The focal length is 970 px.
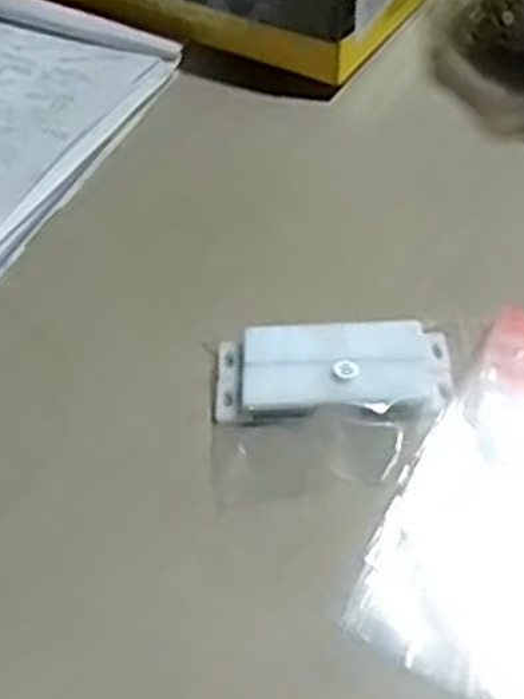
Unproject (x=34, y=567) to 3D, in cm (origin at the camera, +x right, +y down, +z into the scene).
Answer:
(-8.0, 7.6, 34.9)

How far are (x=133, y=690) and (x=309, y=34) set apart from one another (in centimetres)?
32.6

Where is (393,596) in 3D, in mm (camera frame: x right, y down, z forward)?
(44, 81, 326)

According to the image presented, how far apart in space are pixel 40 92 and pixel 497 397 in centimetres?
29.6

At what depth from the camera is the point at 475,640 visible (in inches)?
12.43

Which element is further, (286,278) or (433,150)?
(433,150)

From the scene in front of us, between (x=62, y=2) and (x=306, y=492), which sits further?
(x=62, y=2)

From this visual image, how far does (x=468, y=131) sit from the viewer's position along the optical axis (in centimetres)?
48.8

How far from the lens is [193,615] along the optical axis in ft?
1.092

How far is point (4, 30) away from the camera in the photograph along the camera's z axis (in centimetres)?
54.4

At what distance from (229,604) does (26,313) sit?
0.531 feet

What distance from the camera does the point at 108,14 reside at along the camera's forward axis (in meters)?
0.543

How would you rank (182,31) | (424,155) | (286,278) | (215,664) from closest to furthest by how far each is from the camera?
(215,664), (286,278), (424,155), (182,31)

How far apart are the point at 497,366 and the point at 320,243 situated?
11.3cm

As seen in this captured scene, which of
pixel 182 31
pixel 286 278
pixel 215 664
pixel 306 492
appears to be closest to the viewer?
pixel 215 664

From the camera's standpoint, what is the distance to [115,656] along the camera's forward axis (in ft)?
1.065

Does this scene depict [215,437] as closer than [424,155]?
Yes

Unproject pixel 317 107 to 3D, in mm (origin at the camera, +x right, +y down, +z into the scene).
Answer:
(30, -130, 514)

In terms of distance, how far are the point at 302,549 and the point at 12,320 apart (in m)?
0.164

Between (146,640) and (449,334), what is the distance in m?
0.175

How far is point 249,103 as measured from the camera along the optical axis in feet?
1.701

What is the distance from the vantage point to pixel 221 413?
0.382 meters

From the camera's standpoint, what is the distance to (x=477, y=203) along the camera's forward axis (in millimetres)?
454
